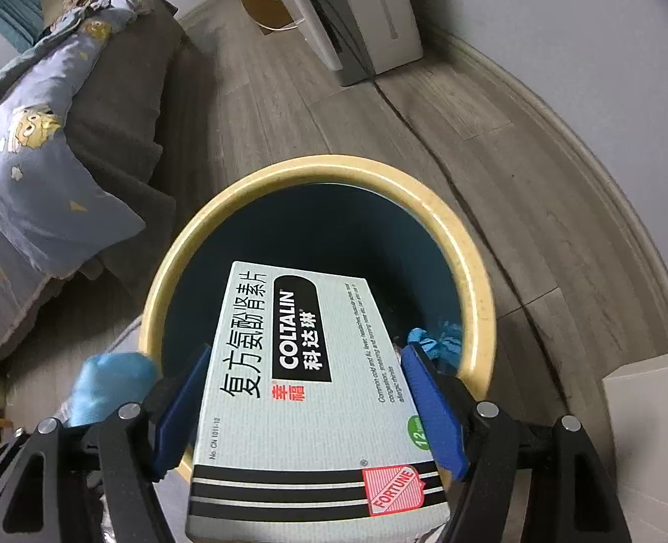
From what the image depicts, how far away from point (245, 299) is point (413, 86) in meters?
0.660

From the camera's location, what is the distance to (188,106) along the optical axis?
918 mm

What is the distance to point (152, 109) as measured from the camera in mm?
752

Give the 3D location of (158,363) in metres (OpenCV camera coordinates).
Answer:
(-0.141, 0.075, 0.215)

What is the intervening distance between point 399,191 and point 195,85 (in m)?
1.199

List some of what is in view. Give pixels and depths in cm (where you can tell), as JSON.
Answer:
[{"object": "medicine box", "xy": [313, 396], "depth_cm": 9.2}, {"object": "bed", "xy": [31, 179]}]

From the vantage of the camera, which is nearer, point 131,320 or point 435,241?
point 435,241

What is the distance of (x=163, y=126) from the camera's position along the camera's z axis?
3.042ft

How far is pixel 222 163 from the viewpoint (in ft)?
2.281

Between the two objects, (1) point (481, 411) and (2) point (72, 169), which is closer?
(1) point (481, 411)

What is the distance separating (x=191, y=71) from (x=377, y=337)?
4.882 ft

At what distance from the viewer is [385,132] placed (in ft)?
1.835

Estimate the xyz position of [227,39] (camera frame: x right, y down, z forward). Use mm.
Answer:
(-485, -1125, 1119)

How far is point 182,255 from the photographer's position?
242mm

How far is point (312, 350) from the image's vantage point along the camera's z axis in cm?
11.0

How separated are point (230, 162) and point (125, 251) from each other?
0.323 metres

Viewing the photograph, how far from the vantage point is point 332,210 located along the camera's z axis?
0.256m

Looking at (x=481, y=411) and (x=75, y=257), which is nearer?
(x=481, y=411)
